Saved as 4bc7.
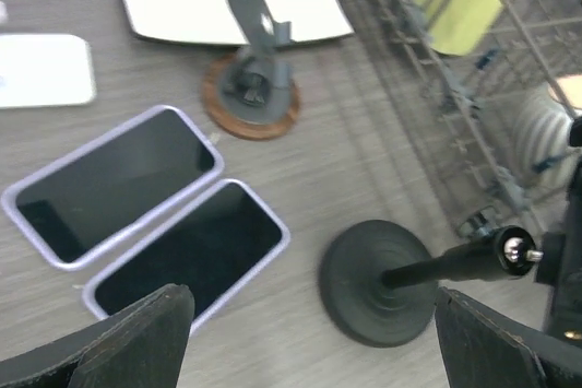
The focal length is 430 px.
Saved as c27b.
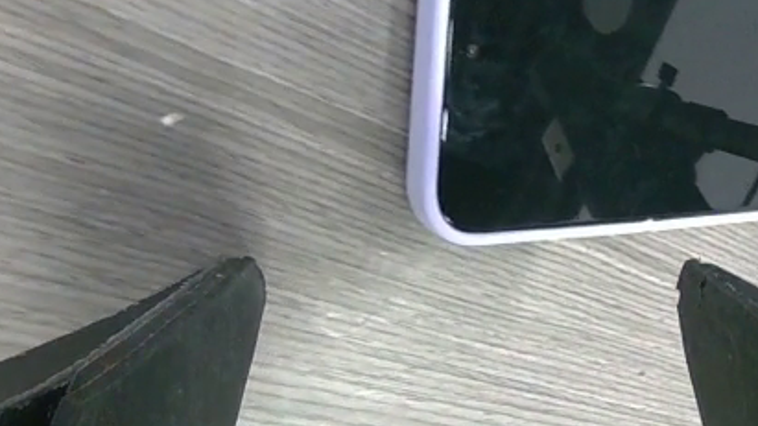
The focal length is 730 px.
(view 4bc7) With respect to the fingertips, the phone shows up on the left side of the frame.
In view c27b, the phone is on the right.
